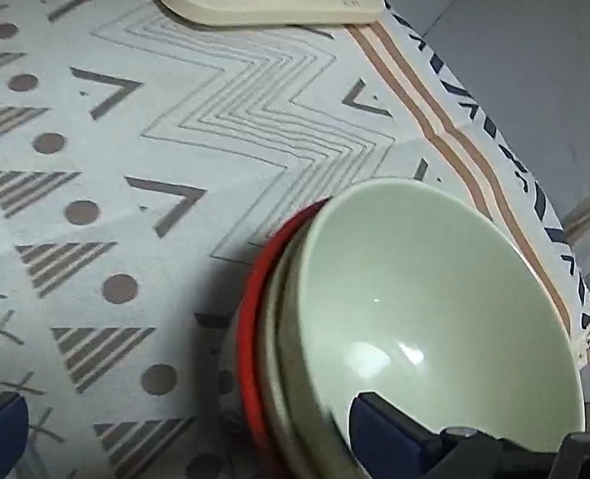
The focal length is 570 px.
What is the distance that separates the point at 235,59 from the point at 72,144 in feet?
0.467

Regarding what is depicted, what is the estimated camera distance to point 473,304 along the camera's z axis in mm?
247

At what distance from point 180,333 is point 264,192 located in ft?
0.347

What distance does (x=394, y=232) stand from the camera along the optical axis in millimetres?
235

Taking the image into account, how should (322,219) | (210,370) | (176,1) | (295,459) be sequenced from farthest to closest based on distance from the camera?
(176,1)
(210,370)
(322,219)
(295,459)

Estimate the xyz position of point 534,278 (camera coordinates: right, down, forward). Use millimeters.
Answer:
(112, 17, 247)

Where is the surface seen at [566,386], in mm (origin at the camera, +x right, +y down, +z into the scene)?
(124, 63, 228)

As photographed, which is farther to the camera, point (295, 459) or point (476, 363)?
point (476, 363)

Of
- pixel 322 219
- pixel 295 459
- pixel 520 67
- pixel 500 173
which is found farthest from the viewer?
pixel 520 67

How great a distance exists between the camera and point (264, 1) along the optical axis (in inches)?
15.44

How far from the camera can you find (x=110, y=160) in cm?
29.1

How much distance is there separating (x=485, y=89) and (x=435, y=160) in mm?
734

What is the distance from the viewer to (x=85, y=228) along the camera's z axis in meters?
0.265

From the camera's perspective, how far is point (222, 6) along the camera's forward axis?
36.7cm

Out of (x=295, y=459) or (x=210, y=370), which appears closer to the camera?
(x=295, y=459)

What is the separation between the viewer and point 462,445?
0.315ft

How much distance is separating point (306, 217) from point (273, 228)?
0.333 feet

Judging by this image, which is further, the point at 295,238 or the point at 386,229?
the point at 386,229

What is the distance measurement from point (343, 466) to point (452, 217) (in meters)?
0.125

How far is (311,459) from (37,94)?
24.4 cm

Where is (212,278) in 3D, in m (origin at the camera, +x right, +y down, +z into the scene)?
(-0.042, 0.020, 0.286)

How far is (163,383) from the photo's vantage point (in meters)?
0.248

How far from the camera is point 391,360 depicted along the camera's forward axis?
0.814ft
